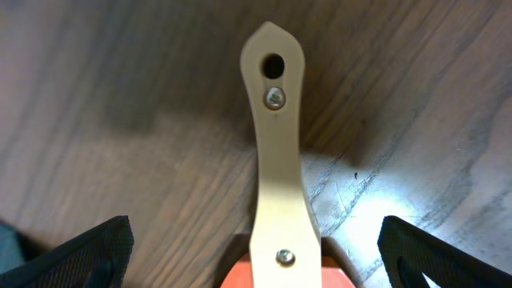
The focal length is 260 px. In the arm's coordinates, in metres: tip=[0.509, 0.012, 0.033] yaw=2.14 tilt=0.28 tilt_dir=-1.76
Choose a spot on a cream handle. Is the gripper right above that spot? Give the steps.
Cream handle: at (285, 232)
Where the gripper would land: (264, 207)
Error right in the image ≈ 0.010 m
Error up in the image ≈ -0.011 m
Image right, in the arm's axes = (cos(yaw), sin(yaw)) = (cos(2.14), sin(2.14)) = (-0.539, 0.842)
Image up, in the arm's axes = (-sin(yaw), cos(yaw)) = (-0.842, -0.539)
Move = error right × image right + error up × image up = 0.010 × (-0.539, 0.842) + (-0.011) × (-0.842, -0.539) = (0.004, 0.014) m
New position = tip + move = (0.509, 0.012) + (0.004, 0.014) = (0.513, 0.026) m
Length of the move = √(0.004² + 0.014²) = 0.015 m
Lined up (within 0.02 m)? 0.015 < 0.02, so yes
